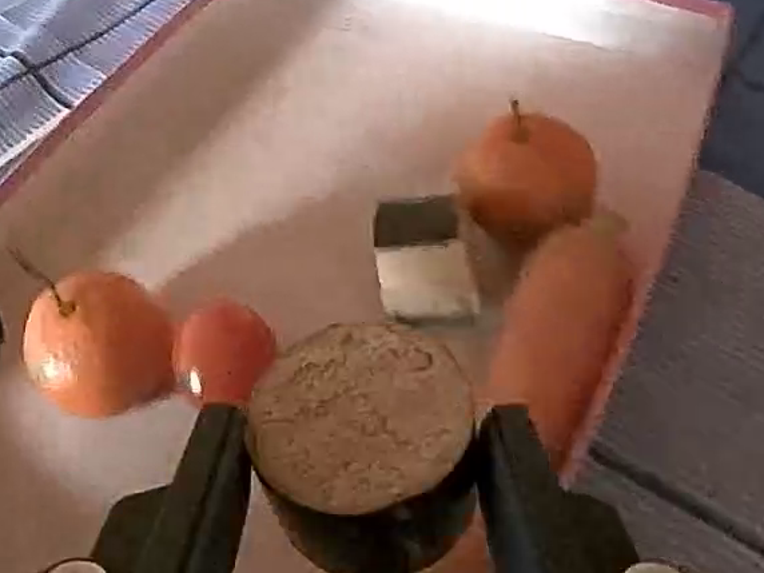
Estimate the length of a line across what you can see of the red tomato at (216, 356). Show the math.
Actual size ≈ 2.6 cm
Edges: (191, 396), (248, 307)
Size in pixels = √((248 - 191)² + (396 - 307)²) = 106 px
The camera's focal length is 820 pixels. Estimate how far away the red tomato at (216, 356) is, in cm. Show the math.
Distance = focal length · actual size / size in pixels = 820 · 2.6 / 106 = 20.1 cm
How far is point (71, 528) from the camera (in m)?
0.190
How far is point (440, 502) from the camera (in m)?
0.107
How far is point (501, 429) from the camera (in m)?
0.109
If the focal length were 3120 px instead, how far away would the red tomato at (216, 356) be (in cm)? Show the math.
Distance = focal length · actual size / size in pixels = 3120 · 2.6 / 106 = 76.5 cm
